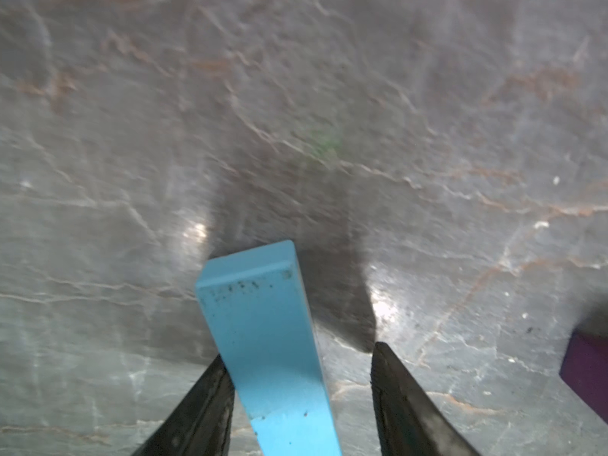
For point (102, 279) and point (58, 60), which is farther from the camera?
Answer: point (102, 279)
Give an estimate of the distance between point (102, 279) and point (352, 29). [cm] Round it.
Answer: ~10 cm
How much extra distance from the camera does point (17, 363) have compared with point (283, 118), in cm? Round it.
Answer: ~2 cm
Camera distance of point (352, 29), in cm? Round it.
Answer: ~6 cm
Is distance camera to point (585, 418) smaller than 8.2 cm? Return a boolean.
Answer: false
Estimate the camera's range to point (193, 119). [cm] Round it.
Answer: ~7 cm
